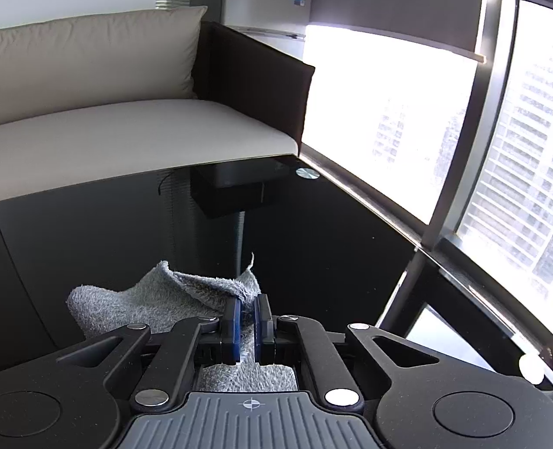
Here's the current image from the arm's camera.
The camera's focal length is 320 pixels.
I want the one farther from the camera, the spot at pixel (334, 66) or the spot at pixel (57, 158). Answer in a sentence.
The spot at pixel (334, 66) is the more distant one.
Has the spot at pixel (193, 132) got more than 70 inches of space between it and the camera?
No
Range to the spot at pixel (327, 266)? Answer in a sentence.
I'd estimate 13.0 inches.
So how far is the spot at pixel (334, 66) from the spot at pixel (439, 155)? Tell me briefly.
Looks like 25.5 inches.
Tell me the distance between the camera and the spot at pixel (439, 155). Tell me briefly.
40.9 inches or so.
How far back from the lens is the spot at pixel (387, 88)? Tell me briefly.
Looks like 45.2 inches.
